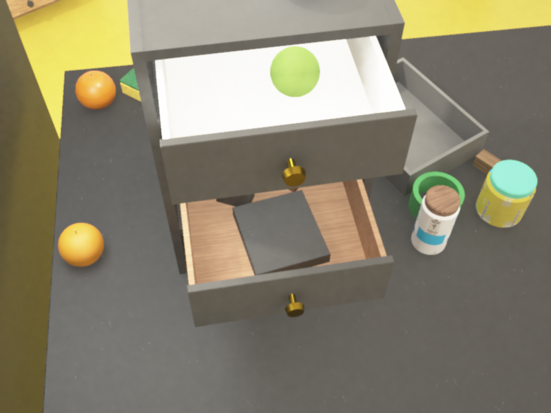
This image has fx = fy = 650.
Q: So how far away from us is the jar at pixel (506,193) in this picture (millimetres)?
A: 1153
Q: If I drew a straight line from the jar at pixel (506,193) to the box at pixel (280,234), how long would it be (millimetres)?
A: 427
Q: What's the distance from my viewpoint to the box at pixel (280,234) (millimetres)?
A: 1019
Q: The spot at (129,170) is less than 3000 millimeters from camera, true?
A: yes
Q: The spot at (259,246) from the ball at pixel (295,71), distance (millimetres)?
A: 294
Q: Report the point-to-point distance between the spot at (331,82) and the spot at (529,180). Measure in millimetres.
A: 475
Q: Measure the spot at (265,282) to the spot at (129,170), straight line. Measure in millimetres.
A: 539
